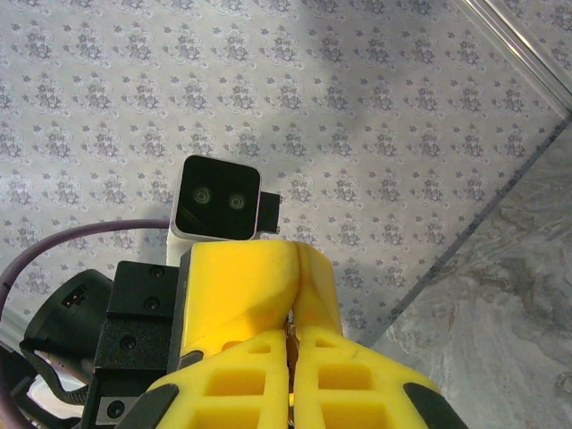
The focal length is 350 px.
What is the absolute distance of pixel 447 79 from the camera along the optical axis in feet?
2.161

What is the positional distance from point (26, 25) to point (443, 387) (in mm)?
880

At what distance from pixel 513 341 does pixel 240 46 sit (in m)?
0.622

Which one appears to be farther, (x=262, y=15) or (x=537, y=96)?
(x=537, y=96)

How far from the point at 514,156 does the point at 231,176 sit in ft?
2.293

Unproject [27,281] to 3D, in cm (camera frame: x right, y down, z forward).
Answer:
(-49.2, 12.7, 65.3)

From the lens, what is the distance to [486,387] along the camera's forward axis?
16.10 inches

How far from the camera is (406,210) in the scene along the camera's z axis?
0.685 meters

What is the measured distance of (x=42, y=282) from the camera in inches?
25.81

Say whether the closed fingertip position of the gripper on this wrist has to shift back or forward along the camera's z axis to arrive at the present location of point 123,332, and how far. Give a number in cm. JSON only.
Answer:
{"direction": "forward", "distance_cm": 4.9}

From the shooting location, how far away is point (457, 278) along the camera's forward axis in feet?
1.939

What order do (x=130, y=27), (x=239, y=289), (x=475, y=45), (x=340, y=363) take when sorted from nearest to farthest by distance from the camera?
(x=340, y=363)
(x=239, y=289)
(x=130, y=27)
(x=475, y=45)

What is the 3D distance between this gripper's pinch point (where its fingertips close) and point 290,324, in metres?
0.006

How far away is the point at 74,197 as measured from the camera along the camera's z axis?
642mm

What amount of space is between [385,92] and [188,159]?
1.872 feet

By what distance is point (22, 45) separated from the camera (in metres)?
0.608

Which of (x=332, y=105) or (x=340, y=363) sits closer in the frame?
(x=340, y=363)

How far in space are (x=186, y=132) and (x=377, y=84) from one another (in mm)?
368

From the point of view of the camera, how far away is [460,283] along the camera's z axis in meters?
0.576

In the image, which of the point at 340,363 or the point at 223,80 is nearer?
the point at 340,363

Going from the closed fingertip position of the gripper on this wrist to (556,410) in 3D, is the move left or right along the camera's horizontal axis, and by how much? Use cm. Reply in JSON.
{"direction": "right", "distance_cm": 26.0}

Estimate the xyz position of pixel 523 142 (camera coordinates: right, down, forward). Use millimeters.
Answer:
(466, -143, 682)

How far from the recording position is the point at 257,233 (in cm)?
19.3

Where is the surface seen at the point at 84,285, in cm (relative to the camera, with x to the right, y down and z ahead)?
(-12.4, 4.3, 21.1)

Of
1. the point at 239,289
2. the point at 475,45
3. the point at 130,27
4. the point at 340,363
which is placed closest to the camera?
the point at 340,363

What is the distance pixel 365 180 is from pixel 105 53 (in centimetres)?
52.8

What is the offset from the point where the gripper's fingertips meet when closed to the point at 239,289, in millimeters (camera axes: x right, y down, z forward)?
(-14, -15, 2)
